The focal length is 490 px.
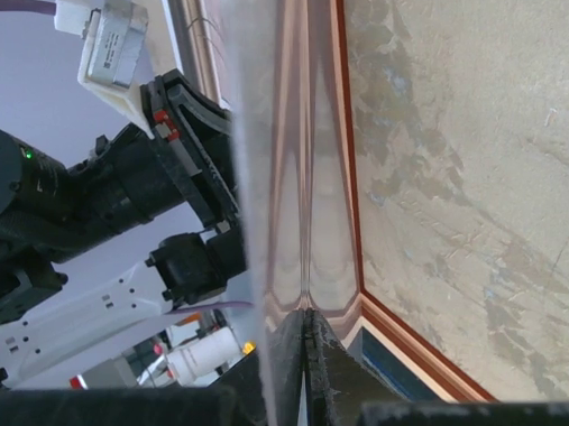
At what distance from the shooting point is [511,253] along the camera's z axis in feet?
0.891

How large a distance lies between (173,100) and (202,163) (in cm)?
4.4

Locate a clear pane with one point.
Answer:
(257, 127)

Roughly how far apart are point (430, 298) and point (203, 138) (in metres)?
0.204

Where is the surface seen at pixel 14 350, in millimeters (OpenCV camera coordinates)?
(-291, 148, 530)

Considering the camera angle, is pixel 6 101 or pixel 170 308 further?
pixel 6 101

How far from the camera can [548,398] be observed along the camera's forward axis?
11.49 inches

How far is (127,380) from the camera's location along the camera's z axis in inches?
51.06

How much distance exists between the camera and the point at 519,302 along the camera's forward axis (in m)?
0.282

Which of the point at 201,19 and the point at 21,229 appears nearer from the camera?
the point at 21,229

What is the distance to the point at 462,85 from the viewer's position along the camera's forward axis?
0.254 metres

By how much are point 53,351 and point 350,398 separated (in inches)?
21.75

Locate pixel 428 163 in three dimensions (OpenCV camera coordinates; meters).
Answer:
(0.090, -0.031, 0.304)

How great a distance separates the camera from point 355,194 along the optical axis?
39.7 centimetres

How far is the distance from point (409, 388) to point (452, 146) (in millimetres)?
280

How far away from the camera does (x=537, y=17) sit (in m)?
0.204

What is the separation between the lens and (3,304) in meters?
0.325

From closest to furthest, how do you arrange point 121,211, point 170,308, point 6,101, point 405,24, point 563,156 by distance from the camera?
1. point 563,156
2. point 405,24
3. point 121,211
4. point 170,308
5. point 6,101
